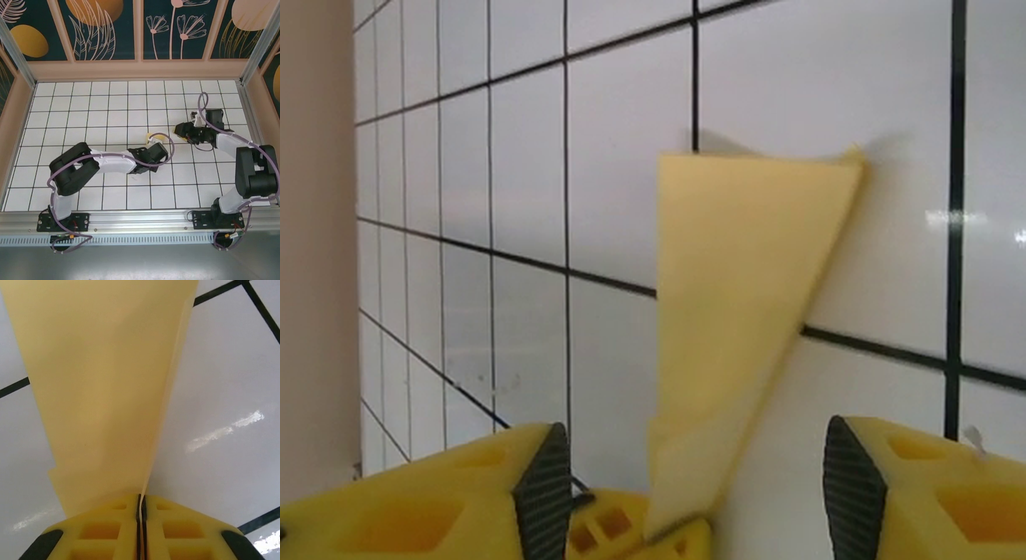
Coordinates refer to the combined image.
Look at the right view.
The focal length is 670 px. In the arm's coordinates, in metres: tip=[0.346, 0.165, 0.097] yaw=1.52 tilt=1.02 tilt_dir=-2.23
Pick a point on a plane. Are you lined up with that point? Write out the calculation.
Plane: pixel (742, 278)
Going straight down, the gripper lands at: (1013, 371)
Offset right in the picture ≈ -0.087 m
Offset up in the picture ≈ 0.018 m
Picture right, in the arm's axes = (cos(yaw), sin(yaw)) = (cos(1.52), sin(1.52)) = (0.051, 0.999)
Picture up, in the arm's axes = (-sin(yaw), cos(yaw)) = (-0.999, 0.051)
Move = offset right · picture right + offset up · picture up = -0.087 · (0.051, 0.999) + 0.018 · (-0.999, 0.051) = (-0.022, -0.086) m
Goal = tip + move = (0.346, 0.165) + (-0.022, -0.086) = (0.324, 0.079) m
Distance to move = √((-0.022)² + (-0.086)²) = 0.089 m
Lined up (within 0.02 m)? 0.089 ≥ 0.02, so no
